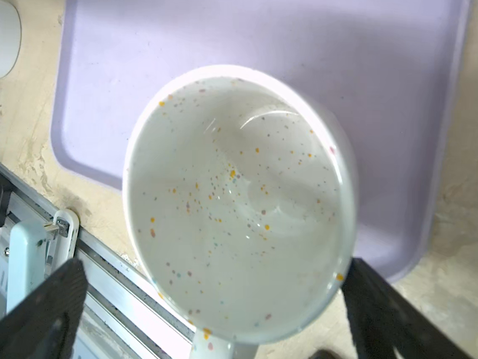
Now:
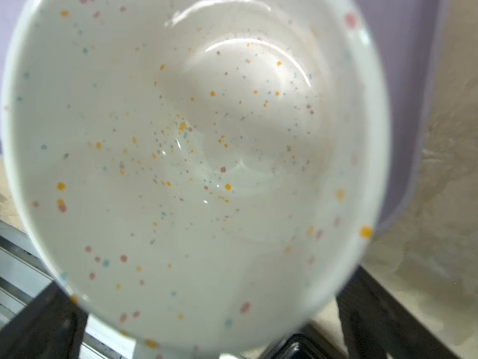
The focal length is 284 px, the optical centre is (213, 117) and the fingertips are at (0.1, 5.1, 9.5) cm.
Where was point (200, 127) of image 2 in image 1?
[246, 175]
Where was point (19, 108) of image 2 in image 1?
[134, 170]
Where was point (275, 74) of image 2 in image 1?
[308, 139]
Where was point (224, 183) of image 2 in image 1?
[263, 223]
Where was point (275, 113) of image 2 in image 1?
[307, 171]
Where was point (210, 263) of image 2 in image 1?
[245, 286]
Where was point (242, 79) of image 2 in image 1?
[281, 140]
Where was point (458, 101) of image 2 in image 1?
[469, 175]
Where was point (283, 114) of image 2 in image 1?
[314, 172]
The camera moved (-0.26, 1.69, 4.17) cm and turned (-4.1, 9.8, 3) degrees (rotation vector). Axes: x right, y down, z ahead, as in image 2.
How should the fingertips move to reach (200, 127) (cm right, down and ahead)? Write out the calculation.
Same point in image 1: (246, 175)
Lens distortion: small, but non-square pixels can throw off triangulation
Depth ≈ 14.6 cm
Right of the camera = (x - centre x) * depth / focal length = (200 - 213) * 14.6 / 284 = -0.7 cm
Down from the camera = (y - centre y) * depth / focal length = (127 - 117) * 14.6 / 284 = 0.5 cm
From the fingertips = (right, down, depth) - fingertips = (-0.7, 0.5, 14.6) - (0.1, 5.1, 9.5) = (-0.8, -4.6, 5.1) cm
Between the fingers? no
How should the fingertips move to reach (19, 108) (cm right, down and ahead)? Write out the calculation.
Same point in image 1: (134, 170)
Lens distortion: small
With the camera's turn undone = (134, 170) rotated by (4.1, -9.8, -3) degrees = (82, 157)
Disparity in x = 82 - 19 = 63 px
Pixels from centre = 82 - 213 = -131 px
Depth = (focal length * move right - pixels from centre * move ahead) / disparity = (284 * (-0.26) - (-131) * 4.17) / 63 = (-73.84 - (-546.27)) / 63 = 472.43 / 63 = 7.5 cm
Right of the camera = (x - centre x) * depth / focal length = (19 - 213) * 7.5 / 284 = -5.1 cm
Down from the camera = (y - centre y) * depth / focal length = (108 - 117) * 7.5 / 284 = -0.2 cm
From the fingertips = (right, down, depth) - fingertips = (-5.1, -0.2, 7.5) - (0.1, 5.1, 9.5) = (-5.2, -5.3, -2.0) cm
Between the fingers? no
